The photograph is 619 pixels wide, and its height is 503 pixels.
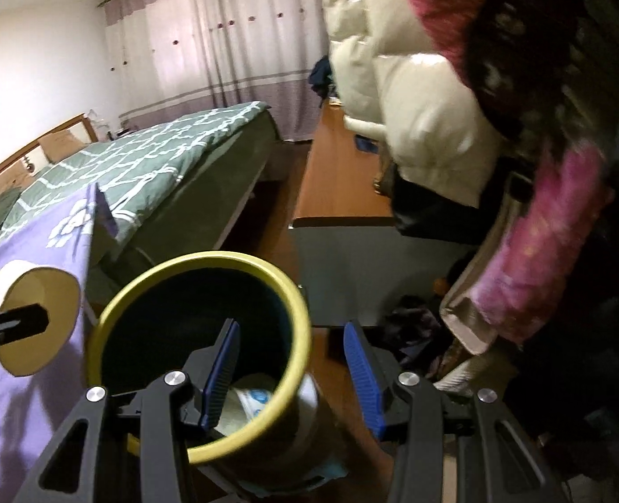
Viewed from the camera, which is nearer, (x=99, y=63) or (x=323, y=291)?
(x=323, y=291)

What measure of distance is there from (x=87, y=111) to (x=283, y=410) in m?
3.57

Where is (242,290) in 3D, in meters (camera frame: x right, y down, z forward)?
(-0.076, 0.045, 0.305)

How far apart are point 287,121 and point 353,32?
103.57 inches

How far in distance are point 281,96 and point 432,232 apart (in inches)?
104.11

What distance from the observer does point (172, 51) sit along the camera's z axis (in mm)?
2147

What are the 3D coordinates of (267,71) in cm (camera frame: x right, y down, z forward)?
(-38.9, -182.9, 232.2)

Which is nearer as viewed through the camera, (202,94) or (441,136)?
(441,136)

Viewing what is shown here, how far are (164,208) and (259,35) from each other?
2405 millimetres

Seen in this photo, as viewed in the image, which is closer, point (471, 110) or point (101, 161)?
point (471, 110)

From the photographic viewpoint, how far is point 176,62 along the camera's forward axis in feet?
7.33

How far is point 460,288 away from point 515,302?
0.10 metres

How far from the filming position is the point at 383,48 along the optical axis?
0.635ft

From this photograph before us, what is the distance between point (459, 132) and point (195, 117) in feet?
7.15

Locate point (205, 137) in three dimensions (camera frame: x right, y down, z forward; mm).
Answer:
(-494, -551, 1170)

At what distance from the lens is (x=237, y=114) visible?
1.58 metres

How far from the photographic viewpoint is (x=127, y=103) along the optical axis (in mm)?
2473

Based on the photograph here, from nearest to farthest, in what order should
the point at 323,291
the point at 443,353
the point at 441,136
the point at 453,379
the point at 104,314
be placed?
the point at 441,136 < the point at 104,314 < the point at 453,379 < the point at 443,353 < the point at 323,291

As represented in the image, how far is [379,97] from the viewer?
0.772 ft

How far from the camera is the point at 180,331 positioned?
0.32m

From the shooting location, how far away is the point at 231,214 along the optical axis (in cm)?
124.0

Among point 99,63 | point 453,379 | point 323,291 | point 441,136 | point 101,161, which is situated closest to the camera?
point 441,136

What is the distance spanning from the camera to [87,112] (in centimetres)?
203.4
